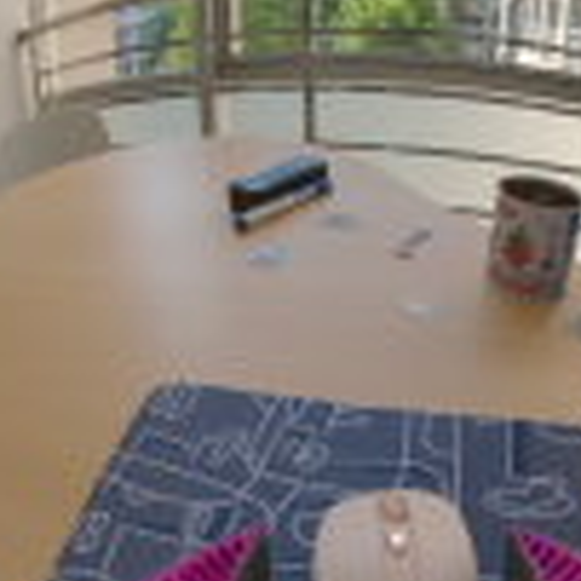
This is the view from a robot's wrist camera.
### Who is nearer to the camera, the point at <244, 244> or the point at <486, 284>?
The point at <486, 284>.

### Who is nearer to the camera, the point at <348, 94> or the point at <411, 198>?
The point at <411, 198>.

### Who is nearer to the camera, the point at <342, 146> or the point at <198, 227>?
The point at <198, 227>.

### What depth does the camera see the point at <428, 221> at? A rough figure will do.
0.52m.

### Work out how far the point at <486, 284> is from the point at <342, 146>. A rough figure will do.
1.42m.

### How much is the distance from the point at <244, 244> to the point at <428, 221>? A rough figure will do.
0.19m.

